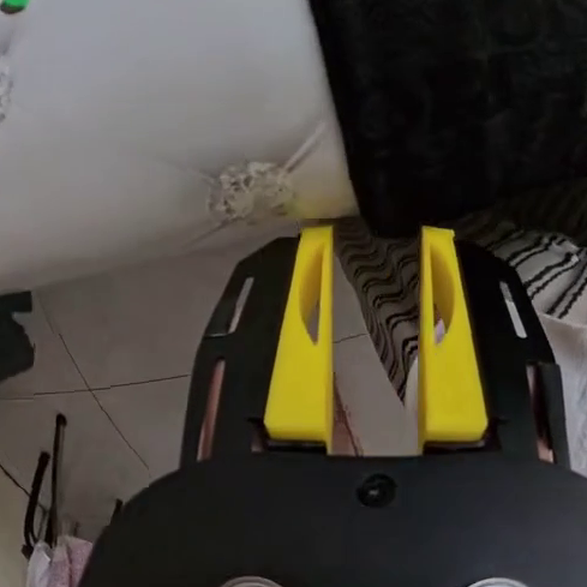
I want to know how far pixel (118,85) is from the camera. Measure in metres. Maybe 0.090 m.
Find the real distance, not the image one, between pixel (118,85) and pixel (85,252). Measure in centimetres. Somewhere around 5.8 cm.
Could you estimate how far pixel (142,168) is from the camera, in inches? Roughly 4.0 in.
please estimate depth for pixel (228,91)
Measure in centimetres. Roughly 9.3 cm.
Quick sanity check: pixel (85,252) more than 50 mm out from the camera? Yep.
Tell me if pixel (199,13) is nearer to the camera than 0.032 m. Nope.
